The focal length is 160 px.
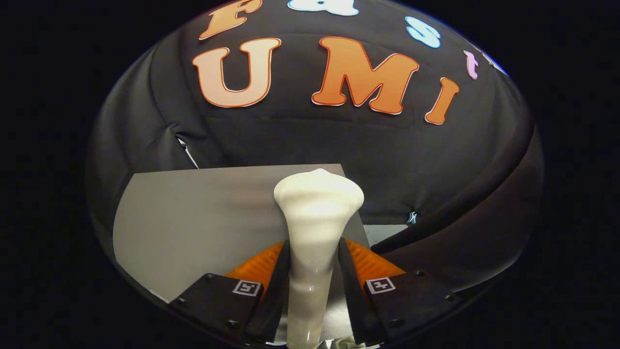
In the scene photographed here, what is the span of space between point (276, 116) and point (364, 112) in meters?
0.338

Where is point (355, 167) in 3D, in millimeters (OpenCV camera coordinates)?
(207, -76, 772)

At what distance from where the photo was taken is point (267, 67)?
0.370 m

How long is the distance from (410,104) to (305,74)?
1.416 ft

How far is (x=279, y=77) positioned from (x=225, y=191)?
0.461 metres

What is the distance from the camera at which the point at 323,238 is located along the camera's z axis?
13.2 cm

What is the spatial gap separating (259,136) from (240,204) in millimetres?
520

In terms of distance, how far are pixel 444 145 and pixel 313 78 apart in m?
0.753

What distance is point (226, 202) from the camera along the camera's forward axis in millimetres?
187

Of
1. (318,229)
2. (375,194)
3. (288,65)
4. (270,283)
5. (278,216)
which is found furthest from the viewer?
(375,194)

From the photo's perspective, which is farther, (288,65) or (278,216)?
(288,65)

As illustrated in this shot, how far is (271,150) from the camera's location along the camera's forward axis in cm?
69.2

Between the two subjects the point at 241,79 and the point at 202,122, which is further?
the point at 202,122

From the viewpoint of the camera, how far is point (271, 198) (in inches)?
7.85

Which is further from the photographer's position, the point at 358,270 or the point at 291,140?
the point at 291,140

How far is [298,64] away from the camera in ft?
1.236

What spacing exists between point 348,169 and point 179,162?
940 mm

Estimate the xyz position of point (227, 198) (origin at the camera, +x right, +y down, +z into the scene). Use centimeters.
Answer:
(-11.7, 2.8, 19.3)

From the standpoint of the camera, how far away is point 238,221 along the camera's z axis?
0.558ft

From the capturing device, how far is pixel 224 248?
0.470 feet

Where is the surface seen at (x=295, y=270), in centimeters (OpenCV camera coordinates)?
(-1.6, 9.0, 11.7)

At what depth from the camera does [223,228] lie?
6.34 inches

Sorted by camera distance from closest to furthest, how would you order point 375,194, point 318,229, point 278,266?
point 278,266 → point 318,229 → point 375,194
